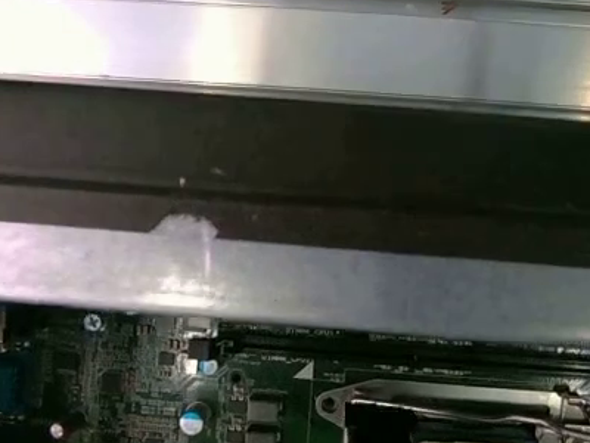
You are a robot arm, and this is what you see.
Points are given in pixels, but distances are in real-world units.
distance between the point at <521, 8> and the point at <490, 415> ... 15 cm
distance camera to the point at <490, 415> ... 19 cm
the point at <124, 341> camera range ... 21 cm
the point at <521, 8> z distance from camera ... 22 cm
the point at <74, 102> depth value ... 5 cm
